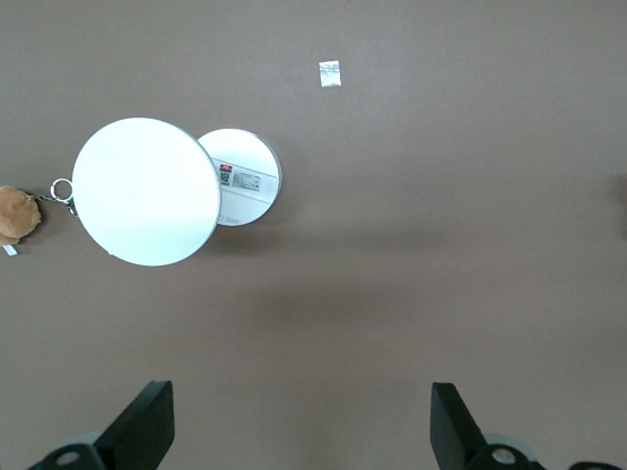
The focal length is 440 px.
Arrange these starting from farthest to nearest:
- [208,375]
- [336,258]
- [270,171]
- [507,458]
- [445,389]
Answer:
[208,375] → [336,258] → [270,171] → [445,389] → [507,458]

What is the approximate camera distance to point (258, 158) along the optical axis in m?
0.524

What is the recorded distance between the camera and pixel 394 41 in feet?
1.718

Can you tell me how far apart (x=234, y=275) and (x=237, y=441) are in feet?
0.820

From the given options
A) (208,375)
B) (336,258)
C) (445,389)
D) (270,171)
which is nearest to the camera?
(445,389)

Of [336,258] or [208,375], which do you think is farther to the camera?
[208,375]

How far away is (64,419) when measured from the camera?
0.638 meters

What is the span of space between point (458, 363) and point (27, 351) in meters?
0.597

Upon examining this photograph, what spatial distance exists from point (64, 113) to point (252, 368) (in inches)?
16.16

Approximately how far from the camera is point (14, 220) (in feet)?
1.787

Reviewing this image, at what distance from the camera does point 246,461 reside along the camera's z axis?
2.121 ft

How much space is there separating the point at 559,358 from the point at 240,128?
53.9cm

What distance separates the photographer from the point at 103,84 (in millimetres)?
542

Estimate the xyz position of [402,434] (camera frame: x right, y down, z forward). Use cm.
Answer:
(13.0, 28.9, 63.2)

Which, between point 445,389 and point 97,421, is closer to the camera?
point 445,389

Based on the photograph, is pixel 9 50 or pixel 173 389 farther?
pixel 173 389

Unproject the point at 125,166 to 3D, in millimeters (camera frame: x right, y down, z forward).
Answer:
(-144, -53, 341)

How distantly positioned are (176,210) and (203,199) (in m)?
0.024

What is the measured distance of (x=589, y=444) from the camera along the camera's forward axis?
63.0 cm

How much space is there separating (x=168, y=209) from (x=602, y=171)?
53.3 cm

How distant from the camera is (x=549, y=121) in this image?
0.538m

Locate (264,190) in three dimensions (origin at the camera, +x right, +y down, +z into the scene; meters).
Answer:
(-0.059, -0.055, 0.541)

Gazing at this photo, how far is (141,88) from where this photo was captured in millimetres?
542
